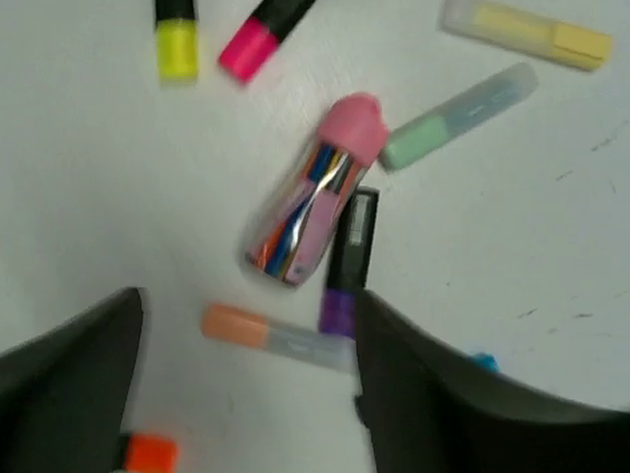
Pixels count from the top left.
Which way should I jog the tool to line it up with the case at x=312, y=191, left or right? right
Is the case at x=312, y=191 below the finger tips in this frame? nope
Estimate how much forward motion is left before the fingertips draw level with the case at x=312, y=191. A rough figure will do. 150 millimeters
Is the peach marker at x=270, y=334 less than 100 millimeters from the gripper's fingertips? nope
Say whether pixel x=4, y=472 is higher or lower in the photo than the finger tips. lower
